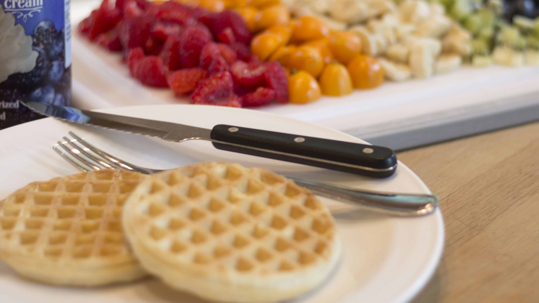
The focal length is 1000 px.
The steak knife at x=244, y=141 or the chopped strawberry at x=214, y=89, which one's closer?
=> The steak knife, I think.
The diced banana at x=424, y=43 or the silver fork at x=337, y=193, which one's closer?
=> The silver fork, I think.
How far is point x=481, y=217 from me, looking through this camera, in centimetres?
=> Roughly 50.8cm from the viewpoint.
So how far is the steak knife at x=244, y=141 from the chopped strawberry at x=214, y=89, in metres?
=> Somewhere around 0.112m.
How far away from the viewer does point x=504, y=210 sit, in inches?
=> Around 20.3in.
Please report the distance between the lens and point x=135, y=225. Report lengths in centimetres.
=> Estimated at 42.3cm.
